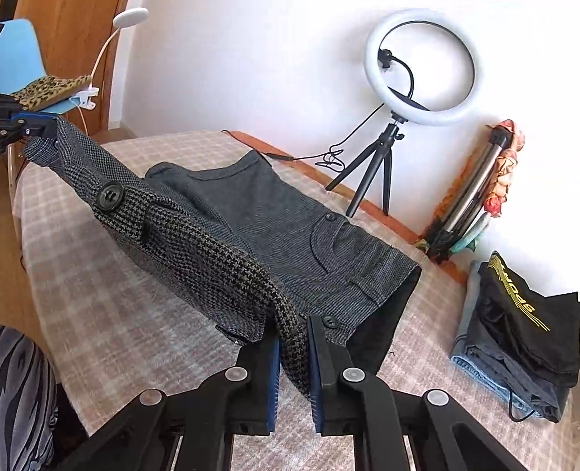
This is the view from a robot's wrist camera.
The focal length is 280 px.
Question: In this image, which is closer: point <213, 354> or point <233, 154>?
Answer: point <213, 354>

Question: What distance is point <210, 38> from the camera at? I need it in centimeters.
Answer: about 81.4 cm

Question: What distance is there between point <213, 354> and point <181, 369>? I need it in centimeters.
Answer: about 3.5 cm

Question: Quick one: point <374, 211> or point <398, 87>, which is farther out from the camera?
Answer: point <374, 211>

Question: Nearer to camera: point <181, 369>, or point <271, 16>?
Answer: point <181, 369>

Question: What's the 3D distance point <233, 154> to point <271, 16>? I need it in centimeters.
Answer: about 46.6 cm

